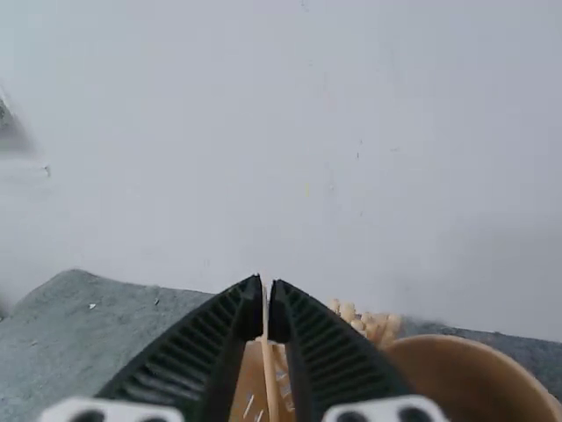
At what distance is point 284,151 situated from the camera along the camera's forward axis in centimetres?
33.4

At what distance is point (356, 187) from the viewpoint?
0.328 meters

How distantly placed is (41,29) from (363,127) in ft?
0.934

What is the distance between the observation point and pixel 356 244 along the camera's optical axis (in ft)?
1.202

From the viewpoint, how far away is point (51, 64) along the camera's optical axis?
1.193 feet

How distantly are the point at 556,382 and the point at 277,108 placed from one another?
0.302m

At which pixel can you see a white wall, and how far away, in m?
[307, 132], 0.313 m

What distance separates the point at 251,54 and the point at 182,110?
0.090 metres

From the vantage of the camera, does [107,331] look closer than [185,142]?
No

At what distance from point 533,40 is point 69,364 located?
20.39 inches

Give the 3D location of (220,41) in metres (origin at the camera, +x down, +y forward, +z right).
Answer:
(-0.122, 0.292, -0.041)

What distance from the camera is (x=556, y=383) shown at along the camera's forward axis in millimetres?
305

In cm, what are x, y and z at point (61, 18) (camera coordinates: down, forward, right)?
(-15.5, 32.8, -17.6)

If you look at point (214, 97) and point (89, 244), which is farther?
point (89, 244)

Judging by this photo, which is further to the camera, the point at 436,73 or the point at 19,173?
the point at 19,173

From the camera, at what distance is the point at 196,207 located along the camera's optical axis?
0.423 meters

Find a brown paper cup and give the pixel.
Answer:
[474, 379]

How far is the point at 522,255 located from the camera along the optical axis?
30.4cm

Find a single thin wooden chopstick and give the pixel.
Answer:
(270, 376)

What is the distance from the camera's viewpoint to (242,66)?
0.298 meters
